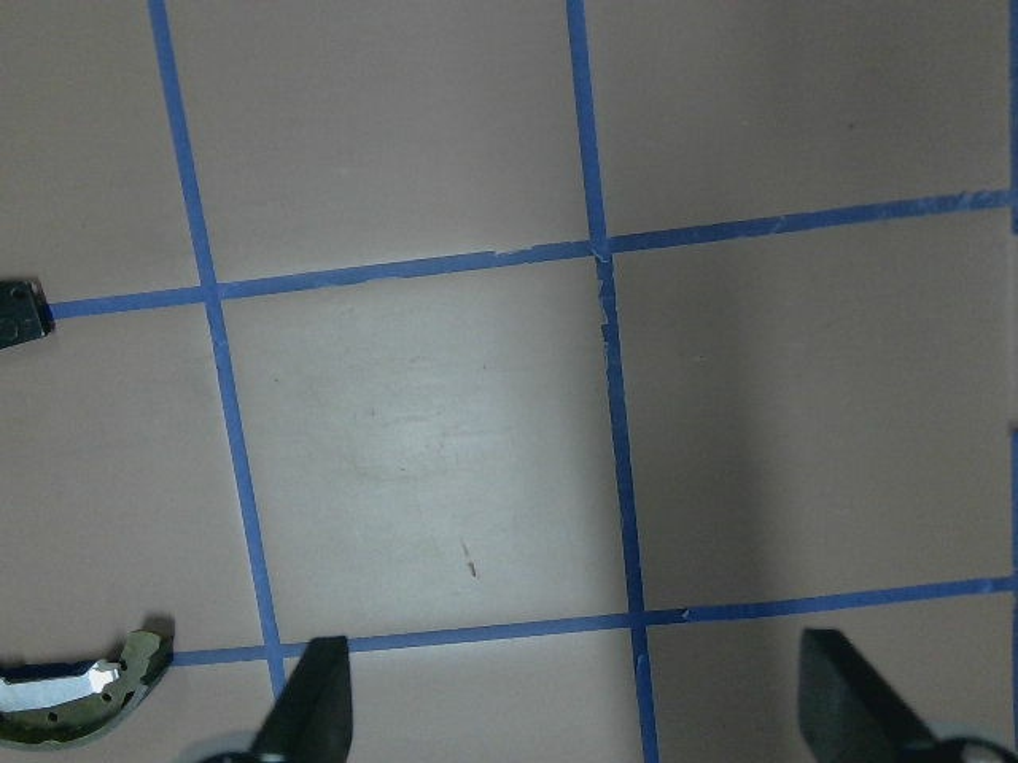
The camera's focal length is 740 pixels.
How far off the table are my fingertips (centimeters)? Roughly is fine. 30 centimeters
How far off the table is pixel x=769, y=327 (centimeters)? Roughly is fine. 0 centimeters
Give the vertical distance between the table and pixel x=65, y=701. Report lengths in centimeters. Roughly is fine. 3 centimeters
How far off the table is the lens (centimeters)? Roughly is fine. 45 centimeters
